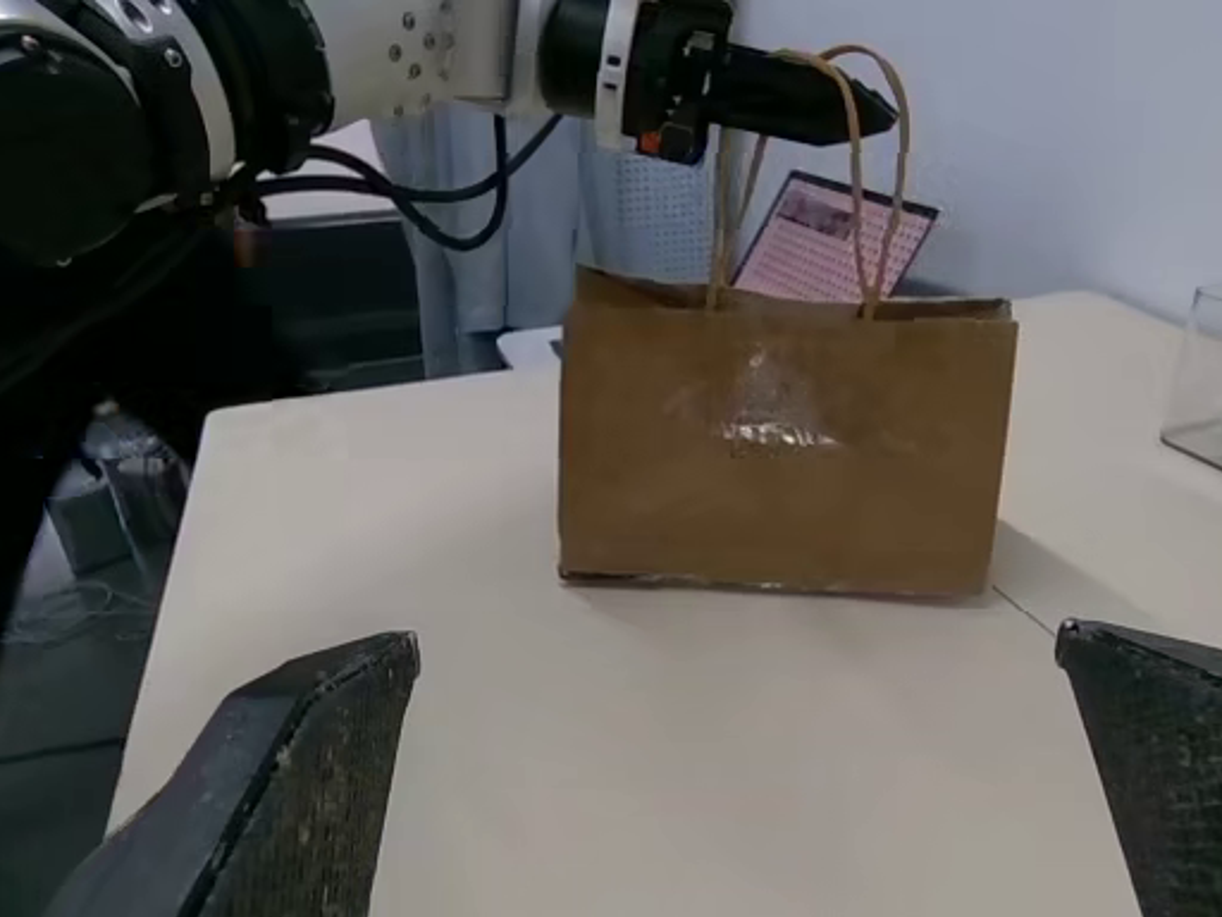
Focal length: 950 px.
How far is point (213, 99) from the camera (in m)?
0.283
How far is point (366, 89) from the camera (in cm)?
33.1
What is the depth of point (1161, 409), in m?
0.610
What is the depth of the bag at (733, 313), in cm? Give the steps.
Physical size ≈ 18.7 cm
Edge pixels: (576, 304), (1014, 330)
Size in the image = sqrt((1014 - 576)^2 + (330 - 304)^2) = 439 px
Depth = focal length * physical size / size in the image = 950 * 18.7 / 439 = 40.5 cm
